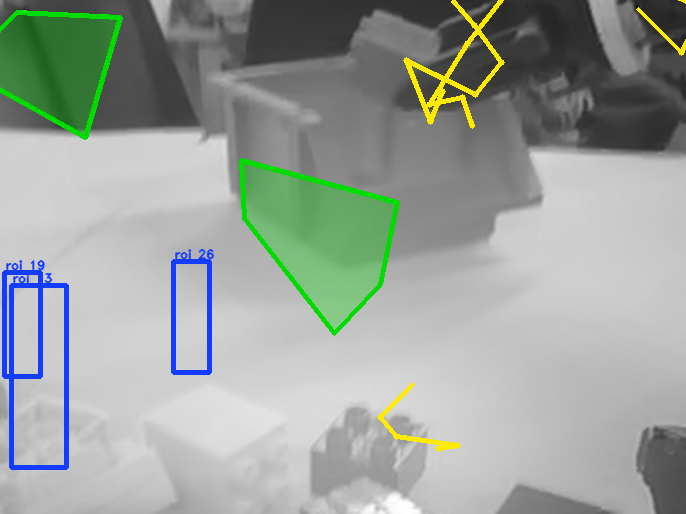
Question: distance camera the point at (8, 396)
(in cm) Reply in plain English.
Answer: The camera is 35.3 cm from the point at (8, 396).

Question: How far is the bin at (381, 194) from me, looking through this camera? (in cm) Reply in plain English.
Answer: About 52.1 cm from the camera.

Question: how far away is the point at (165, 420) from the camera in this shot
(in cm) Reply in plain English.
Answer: It's about 31.6 cm away.

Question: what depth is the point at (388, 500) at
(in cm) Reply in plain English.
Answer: The point at (388, 500) sits about 30.2 cm away.

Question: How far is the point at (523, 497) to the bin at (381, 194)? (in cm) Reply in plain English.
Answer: Close to 25.6 cm.

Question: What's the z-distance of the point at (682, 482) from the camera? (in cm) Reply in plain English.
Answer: Looks like 9.8 cm.

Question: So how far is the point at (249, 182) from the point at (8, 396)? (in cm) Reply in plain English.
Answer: It comes to 28.9 cm.

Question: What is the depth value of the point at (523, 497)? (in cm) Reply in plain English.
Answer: Roughly 28.8 cm from the viewpoint.

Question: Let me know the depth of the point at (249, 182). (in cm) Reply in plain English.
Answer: It's roughly 61.8 cm from the lens.

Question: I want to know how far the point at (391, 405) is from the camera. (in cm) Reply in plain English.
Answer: 39.8 cm or so.

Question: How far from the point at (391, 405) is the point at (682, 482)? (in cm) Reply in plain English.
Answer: Estimated: 30.2 cm.

